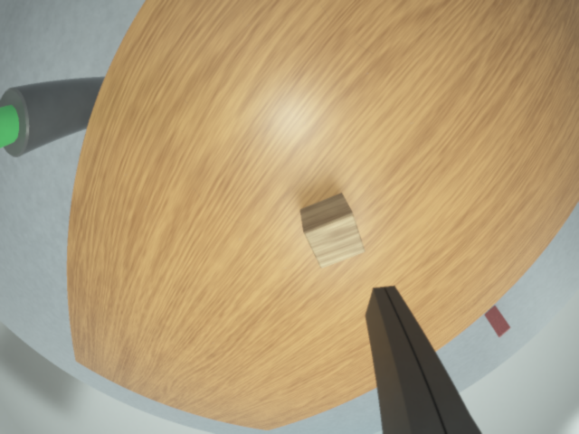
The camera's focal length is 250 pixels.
Along the camera's viewing axis, the cube @ (x=331, y=231) is 20 centimeters out.
Ranking the surface at (x=435, y=226) and the surface at (x=377, y=76) by depth, the farther comes out as the surface at (x=435, y=226).
Measured from the camera, the farther of the surface at (x=389, y=138) and the surface at (x=7, y=235) is the surface at (x=7, y=235).
Of the surface at (x=232, y=114) and the surface at (x=400, y=183), the one in front from the camera's view is the surface at (x=232, y=114).
The surface at (x=238, y=398) sits 48 centimeters from the camera.
A string stretched from the surface at (x=377, y=76) to the cube @ (x=331, y=231) would measure 14 centimeters.
